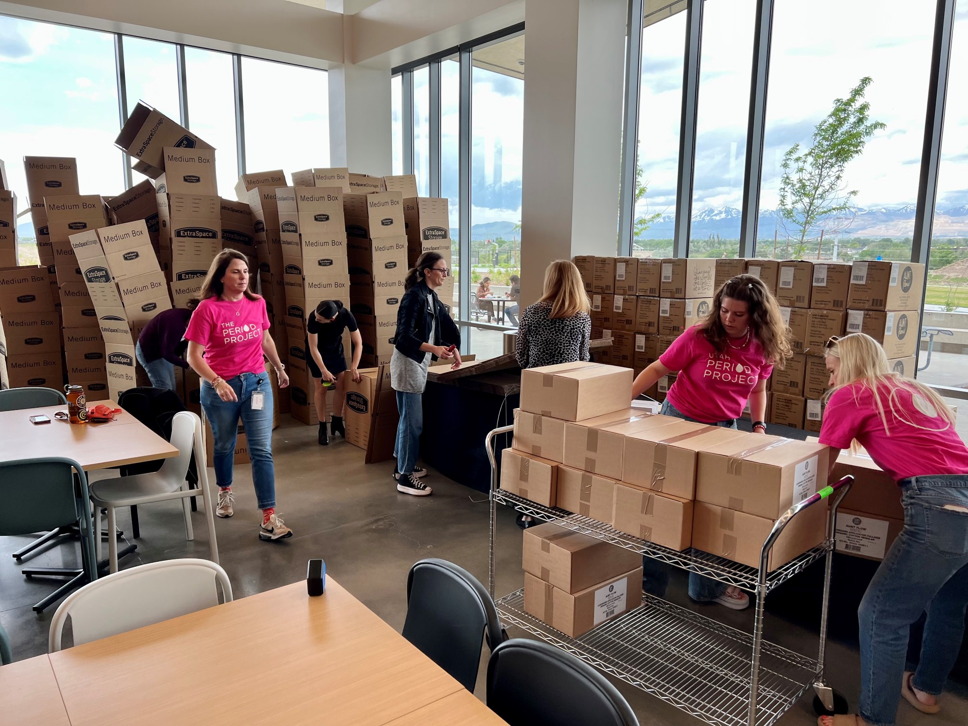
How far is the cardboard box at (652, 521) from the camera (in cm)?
211.9
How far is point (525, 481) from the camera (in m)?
2.520
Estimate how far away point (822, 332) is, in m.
3.553
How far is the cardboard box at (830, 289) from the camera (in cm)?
351.0
